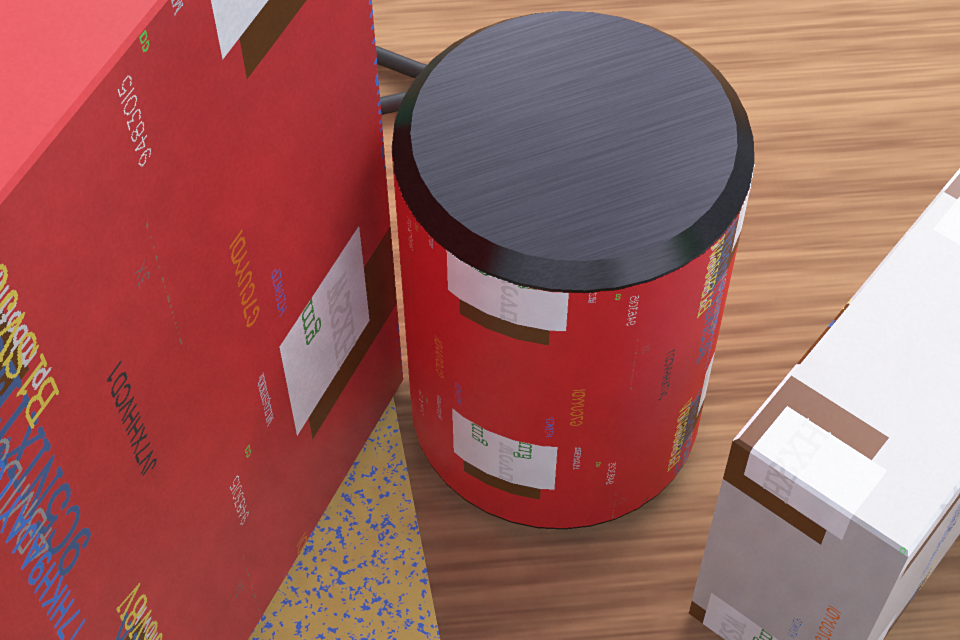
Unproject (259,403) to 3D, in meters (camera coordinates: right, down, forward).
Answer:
(-0.045, 0.017, 0.329)

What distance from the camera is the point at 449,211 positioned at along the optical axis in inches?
12.35

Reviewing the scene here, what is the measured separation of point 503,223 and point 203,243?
6.3 cm

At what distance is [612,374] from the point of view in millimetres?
335

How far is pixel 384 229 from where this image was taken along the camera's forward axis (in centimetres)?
36.1

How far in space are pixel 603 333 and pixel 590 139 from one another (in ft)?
0.13

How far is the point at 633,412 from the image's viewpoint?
35.2 cm

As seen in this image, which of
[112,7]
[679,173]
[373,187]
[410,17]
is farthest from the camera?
[410,17]

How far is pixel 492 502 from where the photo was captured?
1.276ft

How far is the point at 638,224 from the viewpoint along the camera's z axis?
0.31m

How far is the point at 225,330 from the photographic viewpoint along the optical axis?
299 millimetres

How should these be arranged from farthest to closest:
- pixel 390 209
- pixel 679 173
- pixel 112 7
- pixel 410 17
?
pixel 410 17 → pixel 390 209 → pixel 679 173 → pixel 112 7

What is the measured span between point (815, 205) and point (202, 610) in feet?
0.69

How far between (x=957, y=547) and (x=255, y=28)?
0.23 m

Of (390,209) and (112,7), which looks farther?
(390,209)

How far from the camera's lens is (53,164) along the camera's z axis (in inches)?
8.75

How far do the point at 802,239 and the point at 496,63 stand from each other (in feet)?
0.47

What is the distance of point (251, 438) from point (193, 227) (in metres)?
0.07

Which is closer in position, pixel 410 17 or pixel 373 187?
pixel 373 187

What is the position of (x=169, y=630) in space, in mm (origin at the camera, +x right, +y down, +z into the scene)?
(-64, 64, 329)

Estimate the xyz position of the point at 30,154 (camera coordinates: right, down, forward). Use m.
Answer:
(-0.061, -0.022, 0.217)

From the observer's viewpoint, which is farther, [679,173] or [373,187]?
[373,187]

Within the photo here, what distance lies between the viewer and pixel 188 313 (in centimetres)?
28.1
